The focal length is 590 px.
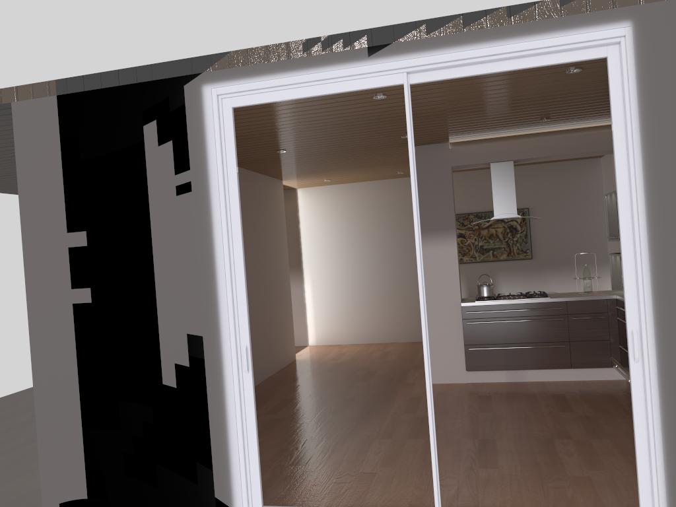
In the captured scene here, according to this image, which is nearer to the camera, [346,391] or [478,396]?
[478,396]

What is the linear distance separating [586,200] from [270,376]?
214 inches

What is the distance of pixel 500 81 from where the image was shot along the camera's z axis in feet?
13.7

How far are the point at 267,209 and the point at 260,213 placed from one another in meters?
0.28

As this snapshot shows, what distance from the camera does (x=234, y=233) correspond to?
3.49 metres

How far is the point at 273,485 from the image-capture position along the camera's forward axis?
13.3ft

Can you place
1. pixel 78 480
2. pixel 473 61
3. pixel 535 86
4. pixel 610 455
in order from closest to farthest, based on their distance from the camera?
1. pixel 473 61
2. pixel 78 480
3. pixel 610 455
4. pixel 535 86

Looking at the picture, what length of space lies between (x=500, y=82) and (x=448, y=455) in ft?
9.05

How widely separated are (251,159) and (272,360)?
9.06ft

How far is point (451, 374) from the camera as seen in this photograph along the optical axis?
21.6ft

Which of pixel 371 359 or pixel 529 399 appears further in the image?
pixel 371 359

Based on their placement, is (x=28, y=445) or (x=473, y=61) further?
(x=28, y=445)

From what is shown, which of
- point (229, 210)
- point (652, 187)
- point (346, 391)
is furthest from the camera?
point (346, 391)

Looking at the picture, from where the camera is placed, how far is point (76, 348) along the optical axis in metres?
3.72

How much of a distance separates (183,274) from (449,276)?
3.74 metres

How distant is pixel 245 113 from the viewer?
15.0 ft

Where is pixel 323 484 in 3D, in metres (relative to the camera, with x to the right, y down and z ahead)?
(-0.10, 1.58, 3.99)

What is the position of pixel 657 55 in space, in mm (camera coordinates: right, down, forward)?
(1593, -990, 2921)

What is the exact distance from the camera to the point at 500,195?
650 cm

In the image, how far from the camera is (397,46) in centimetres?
322

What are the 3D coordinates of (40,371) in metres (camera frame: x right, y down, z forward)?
(-1.93, 0.77, 3.79)

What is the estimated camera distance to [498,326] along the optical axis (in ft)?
21.0

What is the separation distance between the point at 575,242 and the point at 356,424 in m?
5.37
